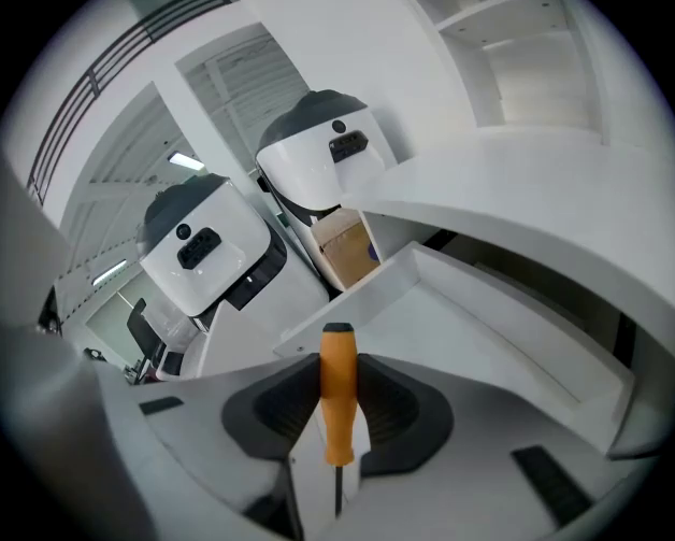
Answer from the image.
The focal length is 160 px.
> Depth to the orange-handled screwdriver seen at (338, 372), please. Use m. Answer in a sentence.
Relative to the camera, the orange-handled screwdriver seen at (338, 372) sits at a depth of 0.097 m.
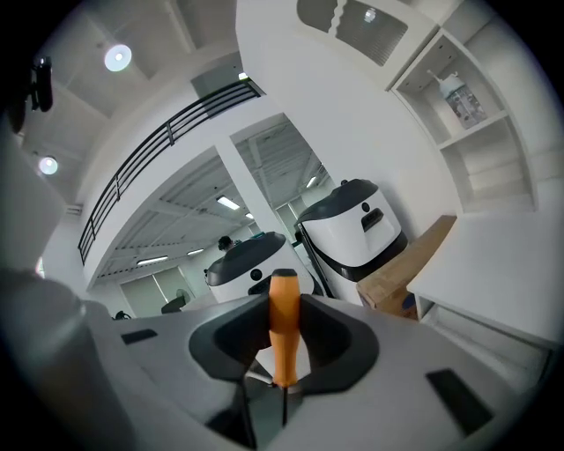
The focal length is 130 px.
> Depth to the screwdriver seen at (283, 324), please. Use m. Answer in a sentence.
Relative to the camera, the screwdriver seen at (283, 324) sits at a depth of 0.097 m.
